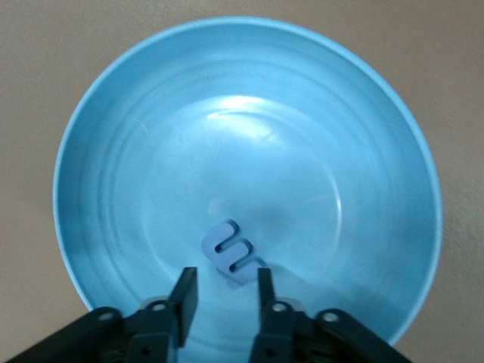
(1) Find a pale blue letter and give the pixel.
Solution: (x=234, y=253)
(2) Determine whether the plate @ (x=363, y=137) is positioned to the right of the gripper in the frame. True or false?
Solution: True.
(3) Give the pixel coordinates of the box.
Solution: Not found.
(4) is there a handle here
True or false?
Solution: False.
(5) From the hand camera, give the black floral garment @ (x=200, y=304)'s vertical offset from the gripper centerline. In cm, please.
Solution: Not visible.
